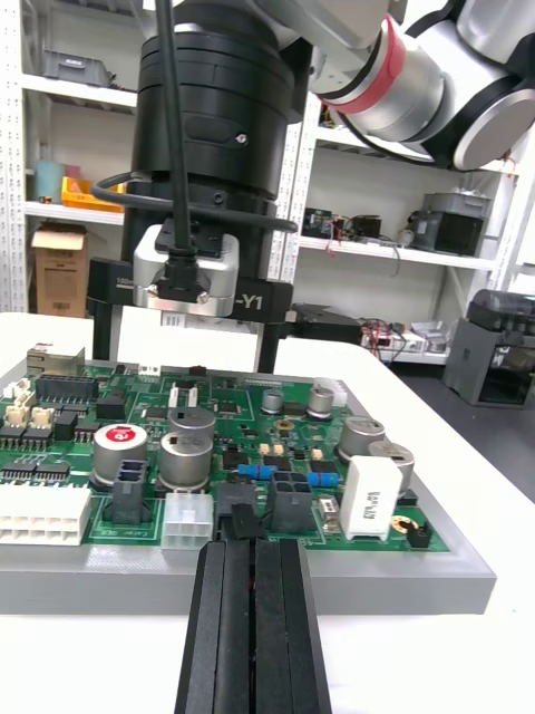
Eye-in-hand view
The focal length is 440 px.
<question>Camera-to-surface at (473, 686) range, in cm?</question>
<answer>25.6 centimetres.</answer>
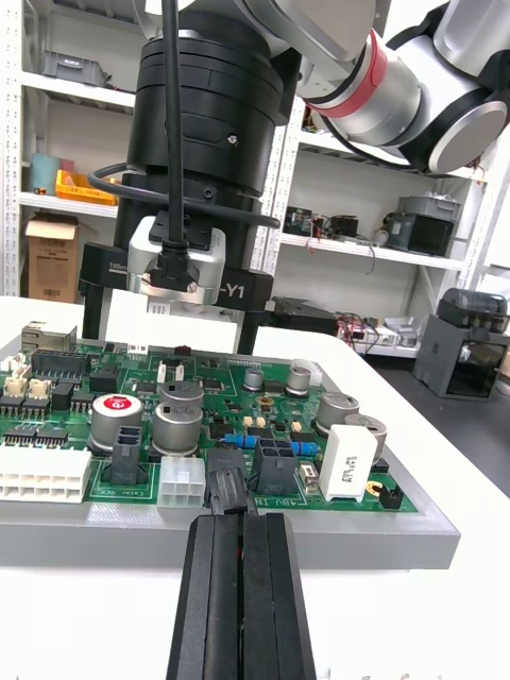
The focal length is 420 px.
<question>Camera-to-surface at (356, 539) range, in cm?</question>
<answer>13.2 centimetres.</answer>
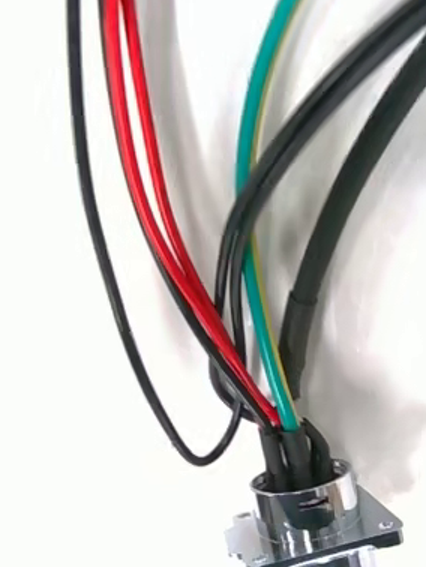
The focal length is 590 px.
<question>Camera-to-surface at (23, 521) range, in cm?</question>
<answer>16.0 centimetres.</answer>
